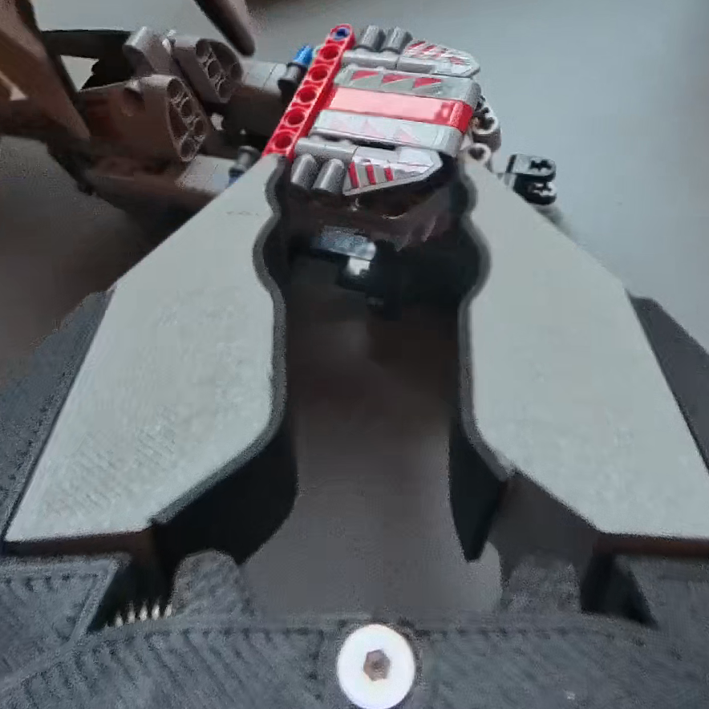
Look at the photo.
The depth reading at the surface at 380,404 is 20.1 cm.
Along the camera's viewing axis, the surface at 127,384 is 8.2 cm out.
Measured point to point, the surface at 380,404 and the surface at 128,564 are 13.7 cm apart.
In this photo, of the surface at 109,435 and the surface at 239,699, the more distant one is the surface at 109,435.
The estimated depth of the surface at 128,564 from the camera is 6.8 cm.
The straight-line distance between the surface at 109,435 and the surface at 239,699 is 3.4 cm.
